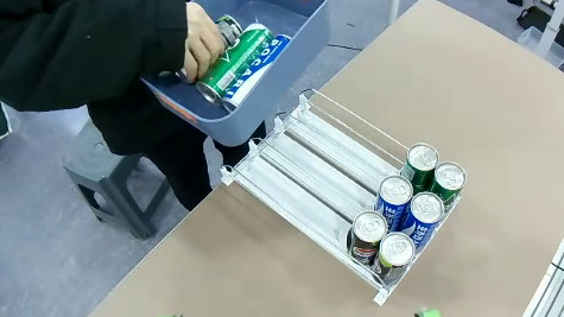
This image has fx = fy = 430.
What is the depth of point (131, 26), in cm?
52.6
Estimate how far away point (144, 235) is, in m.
1.68
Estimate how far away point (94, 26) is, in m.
0.51
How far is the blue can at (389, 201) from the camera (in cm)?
63.1
